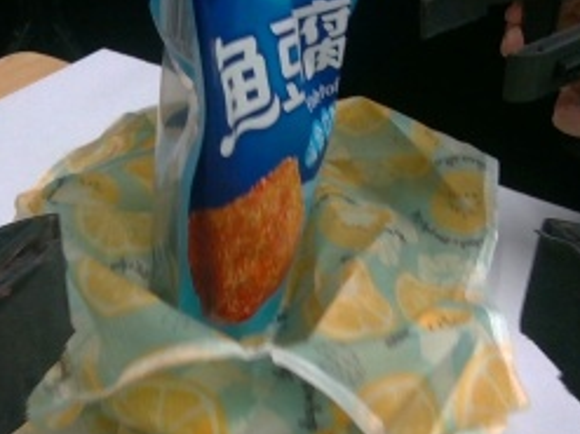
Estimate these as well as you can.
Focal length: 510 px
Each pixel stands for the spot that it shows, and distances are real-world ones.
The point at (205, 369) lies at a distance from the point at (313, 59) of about 0.15 m.
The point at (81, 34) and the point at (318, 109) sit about 1.39 m from each other.
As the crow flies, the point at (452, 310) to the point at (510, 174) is 0.32 m.
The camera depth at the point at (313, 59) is 0.25 m.
